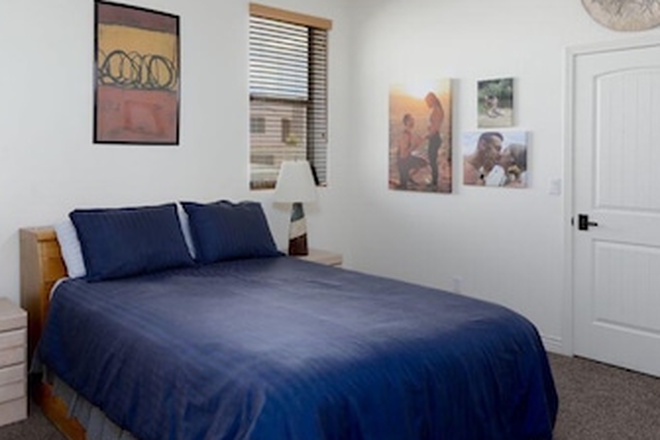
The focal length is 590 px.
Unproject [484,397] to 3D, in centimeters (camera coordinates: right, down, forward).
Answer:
(56, 65, 231)

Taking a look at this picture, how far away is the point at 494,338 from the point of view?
2421mm

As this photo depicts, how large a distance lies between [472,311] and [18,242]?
99.2 inches

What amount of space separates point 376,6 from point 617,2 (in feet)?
6.33

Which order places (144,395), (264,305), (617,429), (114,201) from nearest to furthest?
(144,395)
(264,305)
(617,429)
(114,201)

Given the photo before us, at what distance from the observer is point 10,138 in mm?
3239

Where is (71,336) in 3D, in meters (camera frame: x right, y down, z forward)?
(-1.21, 0.53, 2.75)

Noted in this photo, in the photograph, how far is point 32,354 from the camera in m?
3.31

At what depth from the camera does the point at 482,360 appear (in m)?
2.33

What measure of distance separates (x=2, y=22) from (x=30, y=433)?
85.9 inches

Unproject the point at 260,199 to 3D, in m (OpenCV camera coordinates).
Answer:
(-0.55, -0.17, 4.55)

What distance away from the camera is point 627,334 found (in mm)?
3841

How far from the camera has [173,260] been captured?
3.37 m

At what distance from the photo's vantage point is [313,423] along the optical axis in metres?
1.76

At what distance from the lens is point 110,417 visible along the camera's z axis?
2.37 metres

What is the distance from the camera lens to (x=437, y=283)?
185 inches

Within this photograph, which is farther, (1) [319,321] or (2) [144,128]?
(2) [144,128]

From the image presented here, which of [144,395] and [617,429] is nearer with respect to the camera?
[144,395]

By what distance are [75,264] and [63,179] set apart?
64 centimetres

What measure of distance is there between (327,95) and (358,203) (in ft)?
3.21

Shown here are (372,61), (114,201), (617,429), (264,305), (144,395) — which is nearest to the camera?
(144,395)

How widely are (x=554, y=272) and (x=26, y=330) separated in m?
3.24

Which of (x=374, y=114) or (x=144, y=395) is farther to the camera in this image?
(x=374, y=114)
